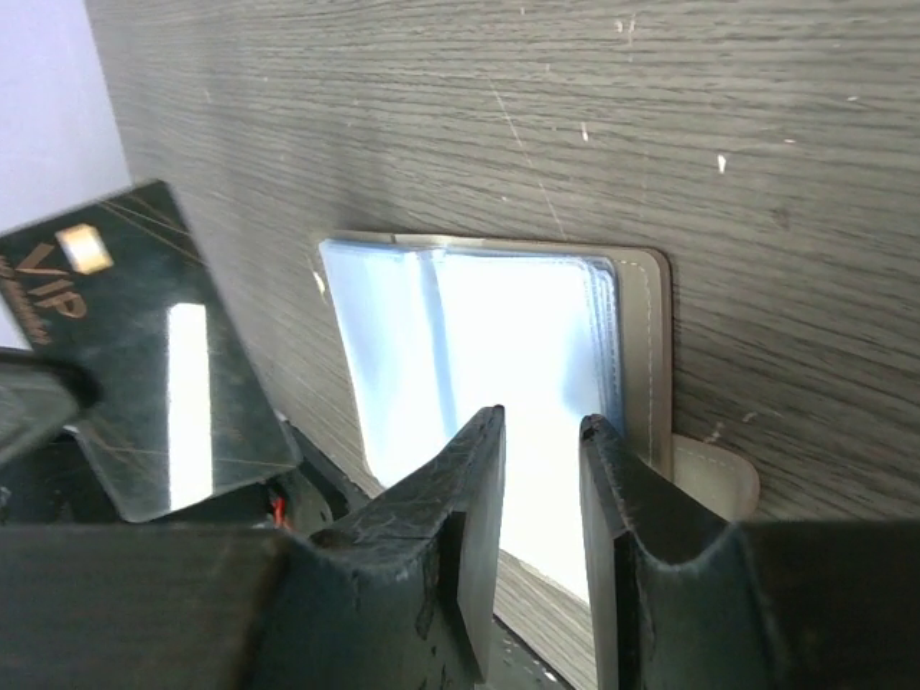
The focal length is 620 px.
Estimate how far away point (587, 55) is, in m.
0.128
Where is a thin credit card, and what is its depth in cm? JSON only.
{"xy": [97, 272], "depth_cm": 16.5}
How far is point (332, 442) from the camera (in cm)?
30.8
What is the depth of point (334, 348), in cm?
27.1
